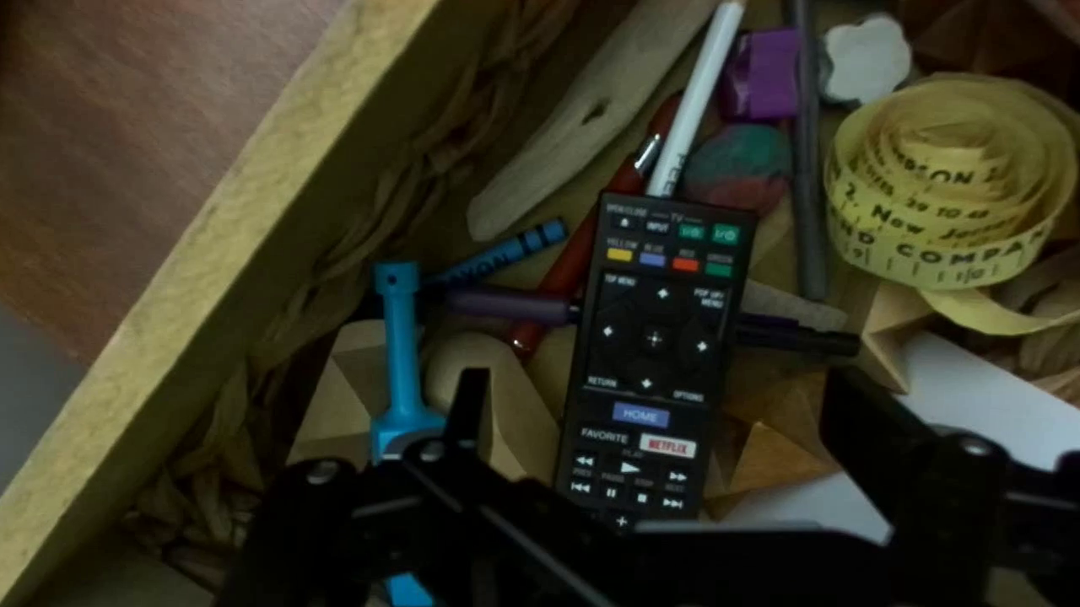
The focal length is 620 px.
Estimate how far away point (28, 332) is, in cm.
23.5
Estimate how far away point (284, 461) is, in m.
0.220
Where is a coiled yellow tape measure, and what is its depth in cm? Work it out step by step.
Pixel: (941, 190)
Endpoints: (952, 74), (952, 318)
Size in the image = 318 - 74 = 244 px
Physical size ≈ 7.1 cm
Depth = focal length · physical size / size in the image = 620 · 7.1 / 244 = 18.0 cm
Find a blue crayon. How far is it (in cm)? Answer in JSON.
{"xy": [506, 254], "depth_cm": 21.1}
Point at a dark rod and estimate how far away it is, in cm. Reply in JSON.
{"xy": [807, 169], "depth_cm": 19.9}
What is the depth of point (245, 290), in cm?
11.5
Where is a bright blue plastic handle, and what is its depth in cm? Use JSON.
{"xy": [402, 354], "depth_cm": 20.0}
